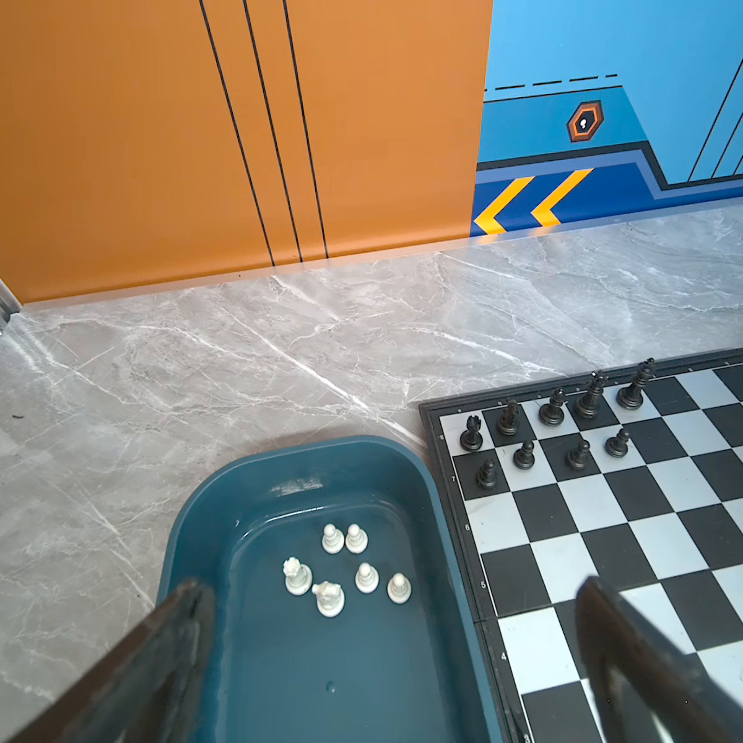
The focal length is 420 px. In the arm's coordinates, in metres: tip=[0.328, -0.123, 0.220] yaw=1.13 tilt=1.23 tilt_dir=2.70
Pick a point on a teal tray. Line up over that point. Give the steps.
Teal tray: at (303, 463)
Where the gripper would land: (395, 718)
Error right in the picture ≈ -0.062 m
Error up in the picture ≈ 0.127 m
Picture right, in the arm's axes = (cos(yaw), sin(yaw)) = (cos(1.13), sin(1.13)) = (0.427, 0.904)
Picture up, in the arm's axes = (-sin(yaw), cos(yaw)) = (-0.904, 0.427)
Move = error right * picture right + error up * picture up = -0.062 * (0.427, 0.904) + 0.127 * (-0.904, 0.427) = (-0.141, -0.002) m
Target = tip + move = (0.328, -0.123) + (-0.141, -0.002) = (0.187, -0.125) m
Length of the move = sqrt((-0.141)^2 + (-0.002)^2) = 0.141 m
Lined up before the move (within 0.02 m)? 0.141 >= 0.02, so no
